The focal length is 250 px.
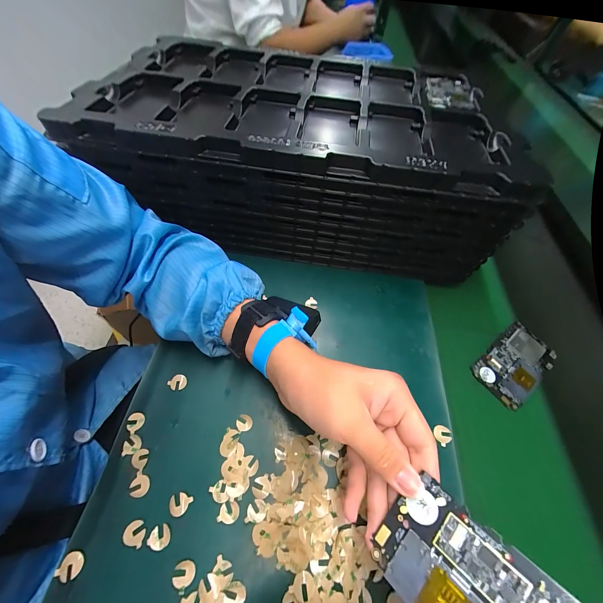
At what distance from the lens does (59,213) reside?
0.712ft

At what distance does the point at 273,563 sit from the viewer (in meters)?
0.219

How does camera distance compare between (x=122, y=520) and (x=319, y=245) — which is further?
(x=319, y=245)

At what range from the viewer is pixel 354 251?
0.371 meters

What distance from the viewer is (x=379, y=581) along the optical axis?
21.6 cm

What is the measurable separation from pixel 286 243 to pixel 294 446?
263mm

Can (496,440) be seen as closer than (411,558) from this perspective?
No

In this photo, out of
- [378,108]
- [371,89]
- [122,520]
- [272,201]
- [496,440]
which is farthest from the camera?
[496,440]

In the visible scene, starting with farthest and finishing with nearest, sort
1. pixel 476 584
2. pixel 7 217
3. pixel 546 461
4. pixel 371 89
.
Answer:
1. pixel 546 461
2. pixel 371 89
3. pixel 7 217
4. pixel 476 584

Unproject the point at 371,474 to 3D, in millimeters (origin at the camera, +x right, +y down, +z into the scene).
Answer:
(57, 140, 205)

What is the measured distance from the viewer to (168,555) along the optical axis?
0.218 metres

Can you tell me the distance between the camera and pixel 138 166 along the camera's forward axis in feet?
0.986

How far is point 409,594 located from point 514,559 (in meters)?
0.065

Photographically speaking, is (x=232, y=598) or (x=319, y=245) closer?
(x=232, y=598)

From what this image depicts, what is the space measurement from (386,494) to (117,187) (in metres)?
0.381

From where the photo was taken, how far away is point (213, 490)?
242 millimetres

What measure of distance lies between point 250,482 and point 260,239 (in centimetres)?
29.9

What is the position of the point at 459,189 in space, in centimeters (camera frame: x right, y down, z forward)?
(17.0, -12.1, 27.3)

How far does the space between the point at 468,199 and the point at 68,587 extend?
509 millimetres

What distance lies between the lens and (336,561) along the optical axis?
22.2 centimetres

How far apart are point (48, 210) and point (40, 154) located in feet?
0.140

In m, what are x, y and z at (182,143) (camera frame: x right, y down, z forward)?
(-0.128, -0.169, 0.272)

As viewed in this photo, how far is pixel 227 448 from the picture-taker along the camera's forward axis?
0.261 meters
